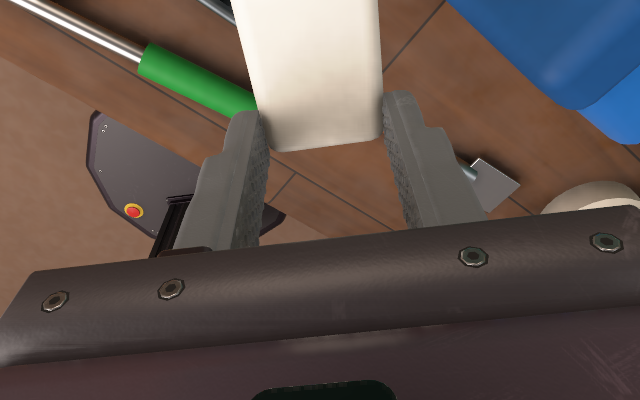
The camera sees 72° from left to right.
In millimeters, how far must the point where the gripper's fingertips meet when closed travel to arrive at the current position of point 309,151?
275

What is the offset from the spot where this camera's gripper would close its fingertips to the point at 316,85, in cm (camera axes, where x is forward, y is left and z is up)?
(-1.5, 0.3, 1.1)

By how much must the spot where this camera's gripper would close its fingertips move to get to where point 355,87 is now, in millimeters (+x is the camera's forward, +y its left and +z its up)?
(-14, -10, 10)

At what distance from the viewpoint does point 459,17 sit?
0.36 meters

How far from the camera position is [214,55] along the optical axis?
0.38 meters

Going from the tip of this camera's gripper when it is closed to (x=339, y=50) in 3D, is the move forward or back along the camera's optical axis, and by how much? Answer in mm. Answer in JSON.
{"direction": "back", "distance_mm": 22}

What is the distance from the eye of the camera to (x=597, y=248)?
69 millimetres

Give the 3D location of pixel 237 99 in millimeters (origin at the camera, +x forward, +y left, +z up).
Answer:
(371, 70, 85)

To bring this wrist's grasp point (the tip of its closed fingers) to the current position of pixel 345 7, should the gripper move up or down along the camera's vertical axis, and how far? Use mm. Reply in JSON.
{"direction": "up", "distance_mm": 30}

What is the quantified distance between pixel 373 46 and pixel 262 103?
0.136 ft

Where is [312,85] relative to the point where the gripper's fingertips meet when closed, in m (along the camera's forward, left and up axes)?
(-0.015, 0.004, 0.011)

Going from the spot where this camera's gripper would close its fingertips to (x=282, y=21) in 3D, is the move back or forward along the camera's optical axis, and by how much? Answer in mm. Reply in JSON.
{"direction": "back", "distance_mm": 28}

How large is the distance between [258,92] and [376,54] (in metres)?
0.04

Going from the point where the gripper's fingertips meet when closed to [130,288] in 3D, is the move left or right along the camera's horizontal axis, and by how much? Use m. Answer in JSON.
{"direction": "left", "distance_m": 0.034}

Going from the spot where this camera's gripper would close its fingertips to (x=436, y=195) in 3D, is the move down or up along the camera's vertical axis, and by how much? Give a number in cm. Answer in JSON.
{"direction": "down", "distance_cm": 2.6}

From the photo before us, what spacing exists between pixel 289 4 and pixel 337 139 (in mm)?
49

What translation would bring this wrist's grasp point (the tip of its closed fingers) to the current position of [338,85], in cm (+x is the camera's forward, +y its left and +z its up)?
(-1.5, -0.5, 1.1)

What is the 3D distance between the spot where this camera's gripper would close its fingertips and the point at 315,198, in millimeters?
312

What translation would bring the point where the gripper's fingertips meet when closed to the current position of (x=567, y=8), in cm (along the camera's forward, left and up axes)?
(4.0, -11.2, 6.0)

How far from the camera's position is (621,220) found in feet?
0.24
